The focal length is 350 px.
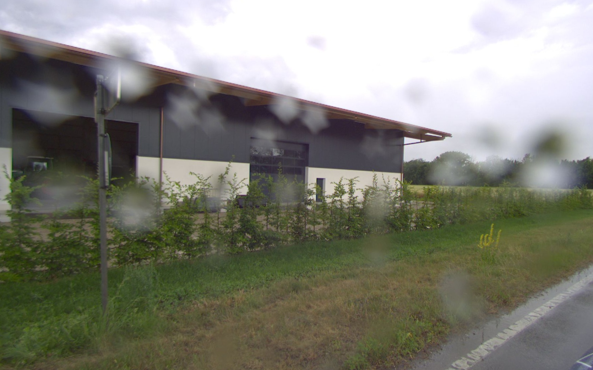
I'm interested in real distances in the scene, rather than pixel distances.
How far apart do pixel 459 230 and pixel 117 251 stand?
11.5 m

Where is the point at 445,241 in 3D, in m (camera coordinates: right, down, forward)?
(4.75, 1.72, 11.06)

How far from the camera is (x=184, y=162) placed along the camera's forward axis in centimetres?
2381

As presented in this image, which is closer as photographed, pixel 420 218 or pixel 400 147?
pixel 420 218

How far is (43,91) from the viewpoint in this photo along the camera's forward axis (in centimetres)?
1892

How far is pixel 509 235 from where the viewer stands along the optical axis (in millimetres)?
12127

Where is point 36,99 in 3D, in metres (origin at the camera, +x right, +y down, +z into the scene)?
(-13.56, -4.32, 18.76)

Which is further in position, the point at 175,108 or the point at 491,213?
the point at 175,108

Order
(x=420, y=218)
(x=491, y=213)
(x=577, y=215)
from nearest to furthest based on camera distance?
(x=420, y=218) → (x=491, y=213) → (x=577, y=215)

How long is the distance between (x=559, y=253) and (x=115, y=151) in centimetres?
4327

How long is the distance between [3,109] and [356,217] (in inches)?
733

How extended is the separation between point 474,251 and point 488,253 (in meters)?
0.47

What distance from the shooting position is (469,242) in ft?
36.4

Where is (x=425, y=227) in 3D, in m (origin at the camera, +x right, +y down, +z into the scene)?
(4.74, 1.50, 12.85)

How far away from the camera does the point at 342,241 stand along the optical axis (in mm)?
9433

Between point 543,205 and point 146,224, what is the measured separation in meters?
22.7

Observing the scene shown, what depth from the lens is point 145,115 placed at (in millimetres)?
22164

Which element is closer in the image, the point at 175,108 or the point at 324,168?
the point at 175,108

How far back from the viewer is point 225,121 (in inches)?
1010

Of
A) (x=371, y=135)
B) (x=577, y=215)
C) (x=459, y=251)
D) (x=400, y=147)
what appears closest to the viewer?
(x=459, y=251)

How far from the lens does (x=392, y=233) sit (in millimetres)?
11275

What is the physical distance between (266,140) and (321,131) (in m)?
5.69

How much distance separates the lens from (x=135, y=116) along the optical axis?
71.5 ft
